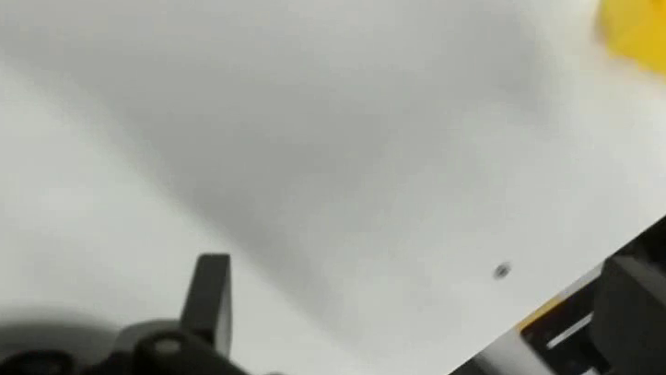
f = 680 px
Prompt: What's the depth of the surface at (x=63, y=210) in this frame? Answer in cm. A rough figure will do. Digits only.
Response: 29

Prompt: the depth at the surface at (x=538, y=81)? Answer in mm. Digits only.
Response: 310

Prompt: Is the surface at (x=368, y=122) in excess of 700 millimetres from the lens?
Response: no

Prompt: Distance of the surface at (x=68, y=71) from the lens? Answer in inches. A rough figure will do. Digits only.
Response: 10

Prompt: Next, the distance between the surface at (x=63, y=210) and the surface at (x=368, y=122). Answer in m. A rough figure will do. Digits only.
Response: 0.14

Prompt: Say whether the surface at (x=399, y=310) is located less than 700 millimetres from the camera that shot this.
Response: yes

